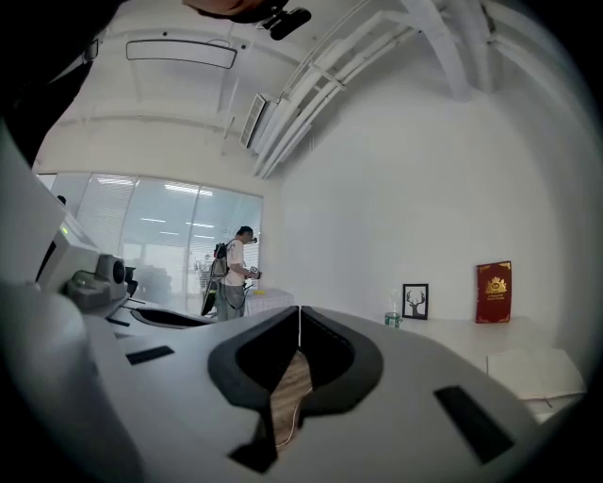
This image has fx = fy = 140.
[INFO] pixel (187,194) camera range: 175.1 centimeters
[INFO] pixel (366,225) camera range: 100.4 centimeters
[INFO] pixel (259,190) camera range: 238.5 centimeters
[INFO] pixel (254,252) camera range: 226.7 centimeters
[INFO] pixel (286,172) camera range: 233.9 centimeters
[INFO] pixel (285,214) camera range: 221.1 centimeters
